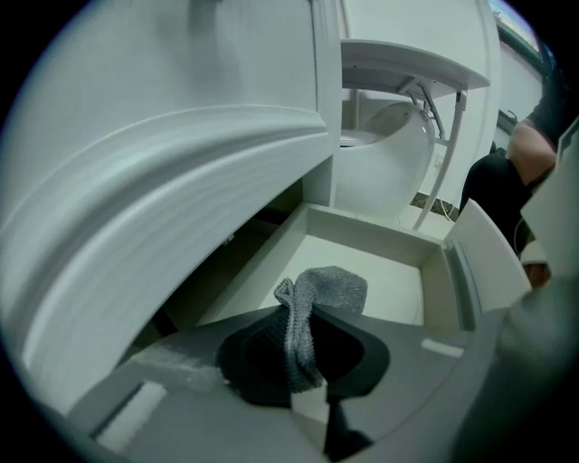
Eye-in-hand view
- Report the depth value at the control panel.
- No control panel in this image
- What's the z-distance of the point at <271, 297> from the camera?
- 16.6 centimetres
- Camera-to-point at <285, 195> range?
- 25.6 centimetres
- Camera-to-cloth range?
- 11.2 centimetres
